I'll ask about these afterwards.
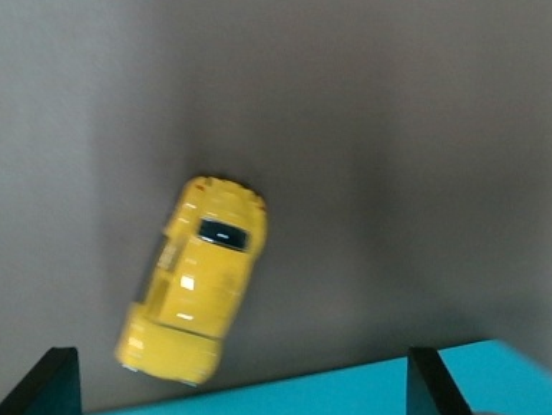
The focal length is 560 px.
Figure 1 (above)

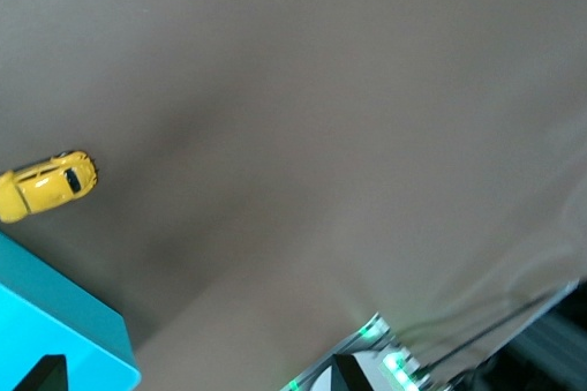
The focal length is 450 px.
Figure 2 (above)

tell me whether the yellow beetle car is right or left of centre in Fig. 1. Left.
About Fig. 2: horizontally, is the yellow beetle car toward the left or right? Left.
